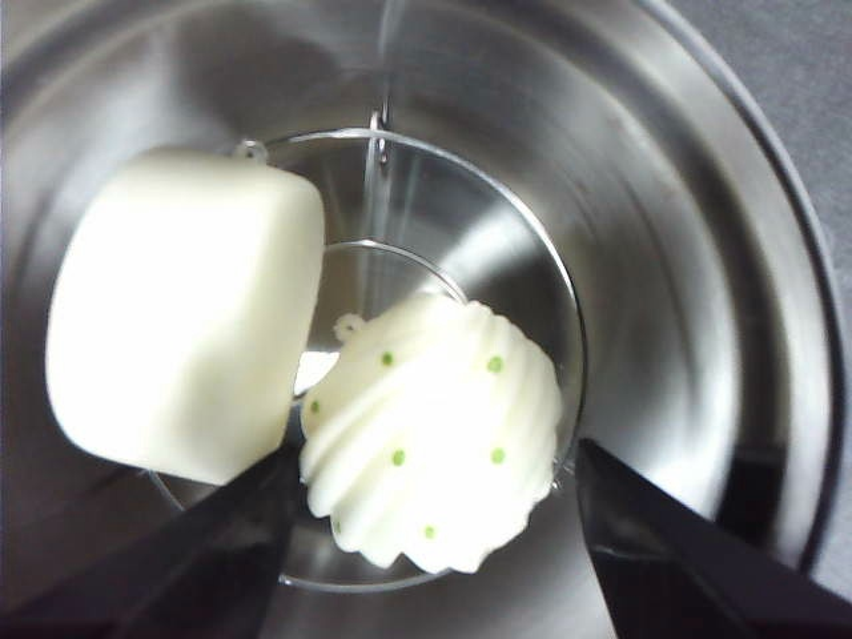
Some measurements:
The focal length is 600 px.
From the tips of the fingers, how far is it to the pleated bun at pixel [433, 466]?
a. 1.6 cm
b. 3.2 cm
a
